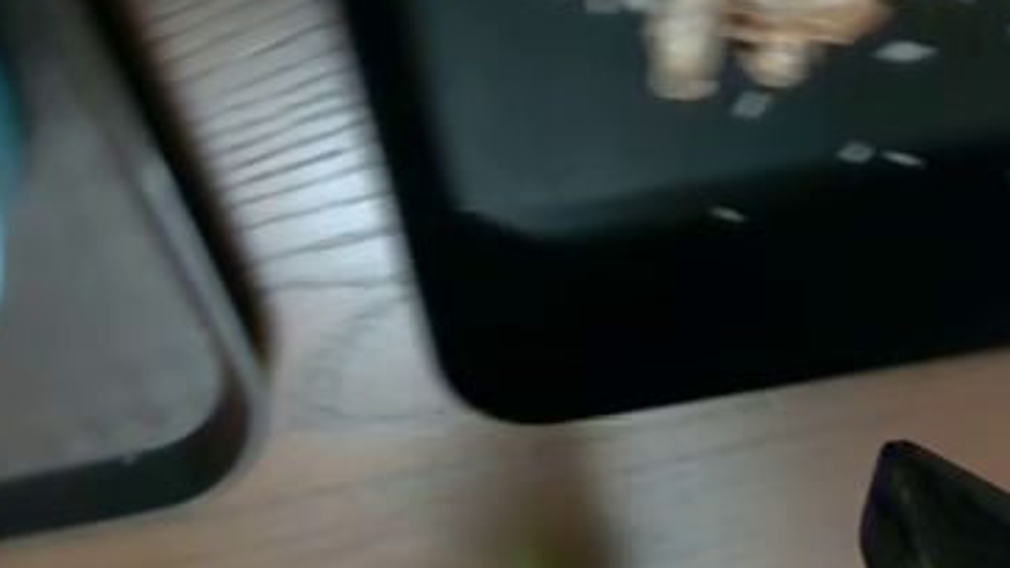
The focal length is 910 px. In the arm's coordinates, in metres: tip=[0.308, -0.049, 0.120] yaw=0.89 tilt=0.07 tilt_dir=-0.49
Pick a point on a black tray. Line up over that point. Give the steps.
Black tray: pixel (774, 260)
Where the gripper would land: (396, 80)
Gap right in the picture ≈ 0.097 m
Gap up in the picture ≈ -0.048 m
Picture right, in the arm's axes = (cos(yaw), sin(yaw)) = (cos(0.89), sin(0.89)) = (0.629, 0.777)
Picture up, in the arm's axes = (-sin(yaw), cos(yaw)) = (-0.777, 0.629)
Move = gap right * picture right + gap up * picture up = 0.097 * (0.629, 0.777) + (-0.048) * (-0.777, 0.629) = (0.098, 0.045) m
Target = tip + move = (0.308, -0.049) + (0.098, 0.045) = (0.406, -0.004) m
Distance to move = sqrt(0.098^2 + 0.045^2) = 0.108 m
Already lined up (within 0.02 m)? 0.108 >= 0.02, so no
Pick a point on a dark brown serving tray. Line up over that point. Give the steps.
Dark brown serving tray: pixel (159, 430)
Where the gripper would land: (396, 80)
Gap right in the picture ≈ -0.071 m
Gap up in the picture ≈ -0.114 m
Picture right, in the arm's axes = (cos(yaw), sin(yaw)) = (cos(0.89), sin(0.89)) = (0.629, 0.777)
Picture up, in the arm's axes = (-sin(yaw), cos(yaw)) = (-0.777, 0.629)
Move = gap right * picture right + gap up * picture up = -0.071 * (0.629, 0.777) + (-0.114) * (-0.777, 0.629) = (0.044, -0.127) m
Target = tip + move = (0.308, -0.049) + (0.044, -0.127) = (0.352, -0.176) m
Distance to move = sqrt(0.044^2 + (-0.127)^2) = 0.134 m
Already lined up (within 0.02 m)? 0.134 >= 0.02, so no
